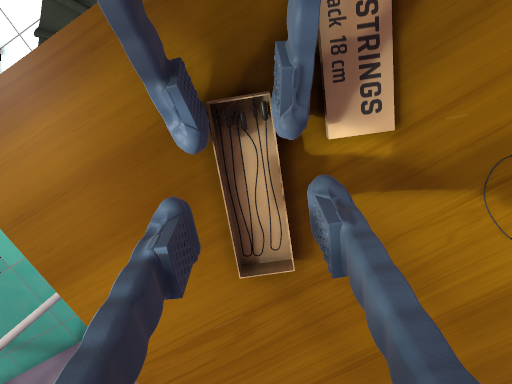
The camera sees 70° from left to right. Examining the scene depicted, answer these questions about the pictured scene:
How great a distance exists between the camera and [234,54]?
20.6 cm

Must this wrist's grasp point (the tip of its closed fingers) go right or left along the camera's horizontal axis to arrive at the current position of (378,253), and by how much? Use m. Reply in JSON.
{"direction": "right", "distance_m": 0.041}

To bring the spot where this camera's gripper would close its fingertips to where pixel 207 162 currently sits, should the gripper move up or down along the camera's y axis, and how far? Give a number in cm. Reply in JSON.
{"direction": "up", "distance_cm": 3.1}

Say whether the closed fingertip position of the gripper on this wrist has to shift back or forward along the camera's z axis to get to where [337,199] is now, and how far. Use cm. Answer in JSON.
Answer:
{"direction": "back", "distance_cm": 2.2}

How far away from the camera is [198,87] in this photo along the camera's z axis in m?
0.212

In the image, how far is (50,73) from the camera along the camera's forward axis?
210 mm

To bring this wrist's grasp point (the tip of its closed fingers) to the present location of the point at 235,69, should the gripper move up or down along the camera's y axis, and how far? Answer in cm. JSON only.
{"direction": "up", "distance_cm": 8.2}

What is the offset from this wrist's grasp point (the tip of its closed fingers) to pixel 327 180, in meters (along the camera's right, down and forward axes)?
(0.033, -0.018, -0.016)

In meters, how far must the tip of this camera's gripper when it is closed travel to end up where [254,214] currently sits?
0.058

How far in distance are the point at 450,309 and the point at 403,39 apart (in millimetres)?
184

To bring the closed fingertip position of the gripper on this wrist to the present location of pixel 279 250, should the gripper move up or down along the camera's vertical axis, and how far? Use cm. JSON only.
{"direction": "down", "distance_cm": 2.6}

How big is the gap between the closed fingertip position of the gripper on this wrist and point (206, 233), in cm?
7.3

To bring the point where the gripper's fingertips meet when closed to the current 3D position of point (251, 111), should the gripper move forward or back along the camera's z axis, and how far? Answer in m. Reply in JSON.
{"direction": "forward", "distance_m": 0.037}

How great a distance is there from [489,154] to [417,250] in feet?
0.242

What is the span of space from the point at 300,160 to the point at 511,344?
20.9cm

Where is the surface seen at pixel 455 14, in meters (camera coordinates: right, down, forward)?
(0.108, -0.096, 0.199)

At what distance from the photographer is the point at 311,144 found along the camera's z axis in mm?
222

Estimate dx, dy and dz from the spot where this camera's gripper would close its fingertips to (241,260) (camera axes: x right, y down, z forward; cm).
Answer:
(-0.8, 3.3, 6.9)

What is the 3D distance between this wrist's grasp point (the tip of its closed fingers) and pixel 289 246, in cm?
7.4

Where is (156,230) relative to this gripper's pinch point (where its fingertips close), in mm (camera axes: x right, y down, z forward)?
(-41, 4, -19)
